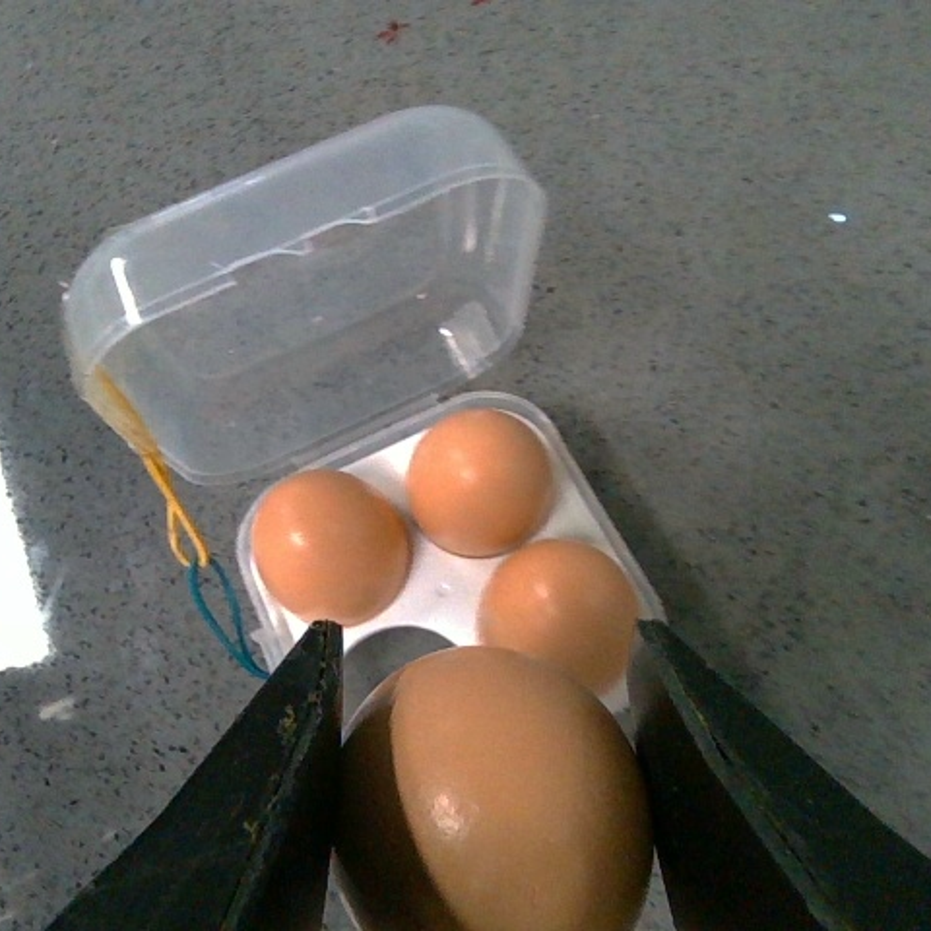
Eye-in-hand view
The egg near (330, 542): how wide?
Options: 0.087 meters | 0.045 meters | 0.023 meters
0.045 meters
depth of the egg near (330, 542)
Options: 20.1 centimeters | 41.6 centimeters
20.1 centimeters
